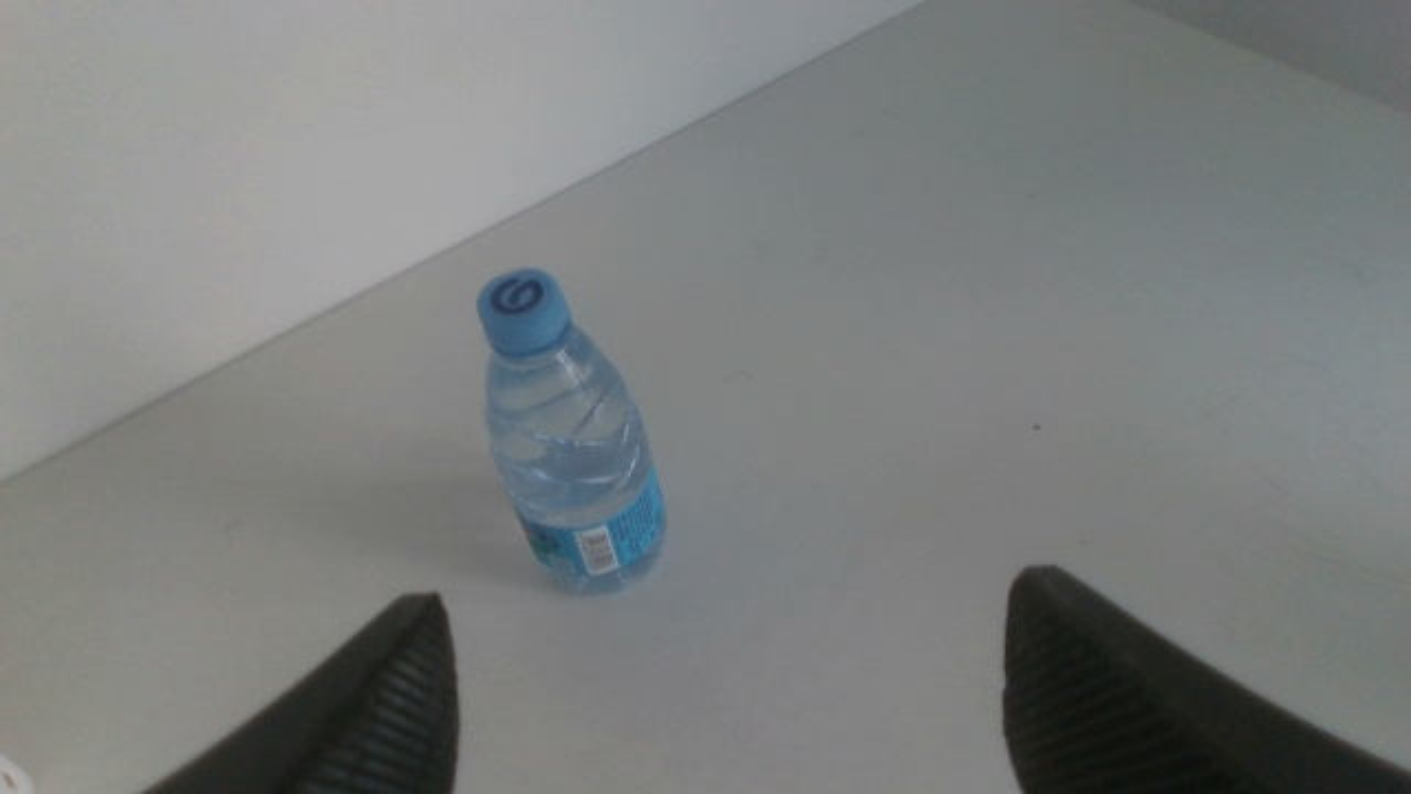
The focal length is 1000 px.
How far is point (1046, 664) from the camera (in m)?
0.10
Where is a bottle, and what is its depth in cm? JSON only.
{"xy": [569, 451], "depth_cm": 38.0}
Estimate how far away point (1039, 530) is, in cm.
45.3
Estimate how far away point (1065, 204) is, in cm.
59.7
